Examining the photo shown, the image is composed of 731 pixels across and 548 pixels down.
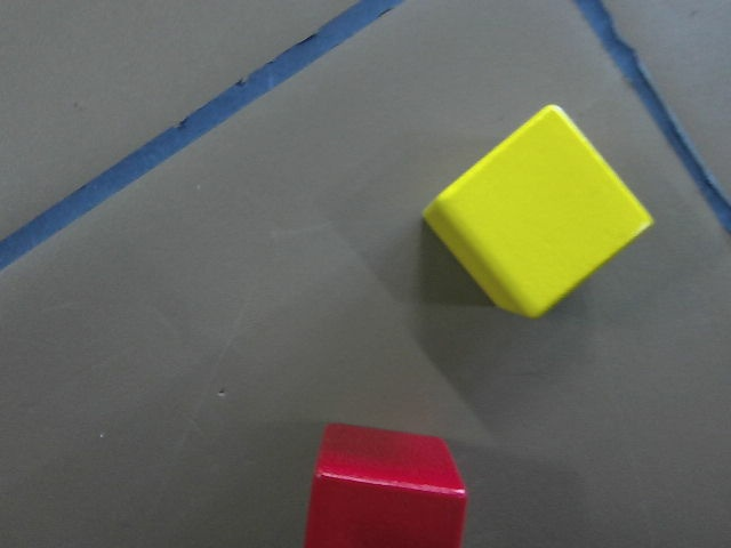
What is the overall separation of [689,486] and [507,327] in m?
0.099

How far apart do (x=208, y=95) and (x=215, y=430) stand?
135mm

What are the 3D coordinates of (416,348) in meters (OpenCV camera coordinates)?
(0.020, 0.029, 0.214)

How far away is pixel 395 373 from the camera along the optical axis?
0.704 ft

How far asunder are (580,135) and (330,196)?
0.095 m

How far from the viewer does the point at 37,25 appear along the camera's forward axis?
0.212 meters

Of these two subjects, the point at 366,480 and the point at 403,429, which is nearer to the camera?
the point at 366,480

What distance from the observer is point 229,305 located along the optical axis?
0.214 meters

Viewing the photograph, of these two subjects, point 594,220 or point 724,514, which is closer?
point 594,220

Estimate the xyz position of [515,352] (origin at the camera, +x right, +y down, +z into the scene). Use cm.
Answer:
(6.0, 3.0, 21.4)

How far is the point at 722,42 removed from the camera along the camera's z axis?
21.1 centimetres

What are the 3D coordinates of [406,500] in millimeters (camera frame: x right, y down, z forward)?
(13, 70, 167)

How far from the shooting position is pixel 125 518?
0.710 feet

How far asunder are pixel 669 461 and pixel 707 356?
0.148 feet

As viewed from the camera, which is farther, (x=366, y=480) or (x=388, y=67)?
(x=388, y=67)

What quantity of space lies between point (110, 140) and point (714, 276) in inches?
9.80

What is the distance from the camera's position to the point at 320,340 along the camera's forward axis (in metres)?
0.214

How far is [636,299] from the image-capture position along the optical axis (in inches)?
8.40

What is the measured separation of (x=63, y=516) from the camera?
0.216 meters

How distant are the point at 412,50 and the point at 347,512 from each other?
172 mm

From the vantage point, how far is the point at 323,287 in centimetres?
21.4
